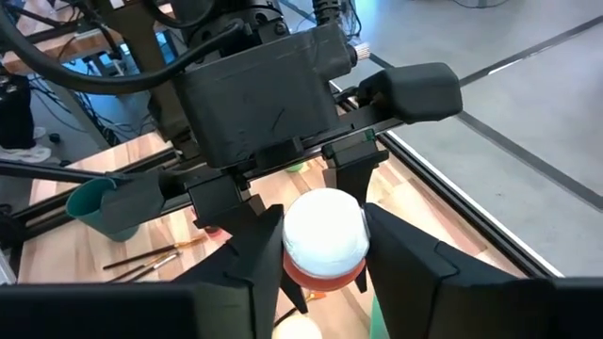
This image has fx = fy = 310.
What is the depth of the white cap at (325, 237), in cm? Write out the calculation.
Real span ≈ 2.7 cm
Edges: (325, 188), (325, 278)
Span in pixels = 278 - 188 = 90 px
Depth = focal length × real span / span in pixels = 310 × 2.7 / 90 = 9.3 cm
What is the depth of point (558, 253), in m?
1.286
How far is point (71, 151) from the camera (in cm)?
204.6
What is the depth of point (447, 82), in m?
0.145
